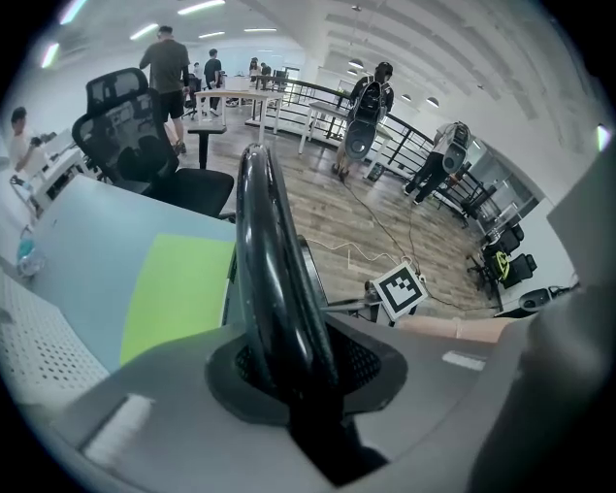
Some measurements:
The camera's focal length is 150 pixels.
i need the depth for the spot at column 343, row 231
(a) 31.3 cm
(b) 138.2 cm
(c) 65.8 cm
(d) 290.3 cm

(b) 138.2 cm

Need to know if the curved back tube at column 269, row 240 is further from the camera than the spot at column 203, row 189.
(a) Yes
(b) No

(b) No

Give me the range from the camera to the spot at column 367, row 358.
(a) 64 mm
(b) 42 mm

(a) 64 mm

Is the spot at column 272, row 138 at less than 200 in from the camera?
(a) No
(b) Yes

(b) Yes

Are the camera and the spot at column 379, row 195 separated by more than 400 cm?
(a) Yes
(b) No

(b) No

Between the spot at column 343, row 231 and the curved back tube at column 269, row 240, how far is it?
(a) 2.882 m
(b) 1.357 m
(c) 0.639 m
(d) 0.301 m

(b) 1.357 m

